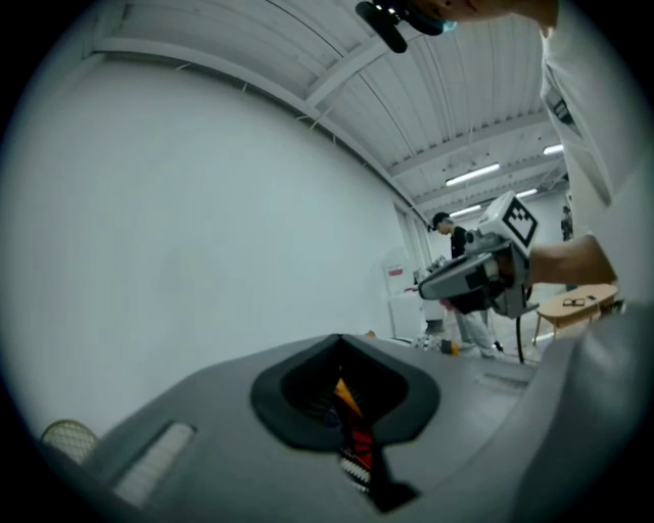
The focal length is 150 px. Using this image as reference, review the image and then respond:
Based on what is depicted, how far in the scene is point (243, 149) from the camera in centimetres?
89.7

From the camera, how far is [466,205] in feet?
14.08

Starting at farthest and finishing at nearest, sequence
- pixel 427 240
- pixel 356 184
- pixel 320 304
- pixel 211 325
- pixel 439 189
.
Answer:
pixel 427 240 → pixel 439 189 → pixel 356 184 → pixel 320 304 → pixel 211 325

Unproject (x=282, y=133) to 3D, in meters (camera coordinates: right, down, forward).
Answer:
(-0.467, -1.247, 1.222)

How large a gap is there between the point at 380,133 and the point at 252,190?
2.29m

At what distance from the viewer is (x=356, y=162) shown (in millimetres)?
2304

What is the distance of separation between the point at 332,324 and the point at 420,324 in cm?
121.5

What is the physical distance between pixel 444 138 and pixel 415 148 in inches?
23.33

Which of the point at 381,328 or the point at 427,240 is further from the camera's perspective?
the point at 427,240

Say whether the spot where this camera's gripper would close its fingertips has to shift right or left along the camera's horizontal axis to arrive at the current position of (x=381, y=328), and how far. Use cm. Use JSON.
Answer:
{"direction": "right", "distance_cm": 59.5}

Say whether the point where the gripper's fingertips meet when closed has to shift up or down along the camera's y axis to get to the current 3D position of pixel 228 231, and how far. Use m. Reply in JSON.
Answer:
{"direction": "up", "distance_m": 0.212}

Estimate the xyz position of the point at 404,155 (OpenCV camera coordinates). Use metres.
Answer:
(1.442, -2.048, 2.505)

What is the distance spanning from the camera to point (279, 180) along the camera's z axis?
3.569 ft

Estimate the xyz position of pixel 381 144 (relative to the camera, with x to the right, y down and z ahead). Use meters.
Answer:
(0.884, -2.000, 2.217)

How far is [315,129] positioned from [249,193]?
155.3 centimetres

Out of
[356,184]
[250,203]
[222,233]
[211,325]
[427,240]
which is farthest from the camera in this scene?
[427,240]

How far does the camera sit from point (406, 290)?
1.85 meters

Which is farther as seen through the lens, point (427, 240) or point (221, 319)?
point (427, 240)

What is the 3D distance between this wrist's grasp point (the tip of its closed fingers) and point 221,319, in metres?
0.78

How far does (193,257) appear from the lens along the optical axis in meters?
0.59

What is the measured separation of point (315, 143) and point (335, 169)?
400 mm

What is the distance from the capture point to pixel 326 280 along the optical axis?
1.22m

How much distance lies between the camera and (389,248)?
95.42 inches

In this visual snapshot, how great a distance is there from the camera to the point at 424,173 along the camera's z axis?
3.00 meters

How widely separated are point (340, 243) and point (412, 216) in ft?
14.17

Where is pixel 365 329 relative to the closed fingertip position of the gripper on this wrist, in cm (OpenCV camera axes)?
(34.1, 63.6, 132.9)
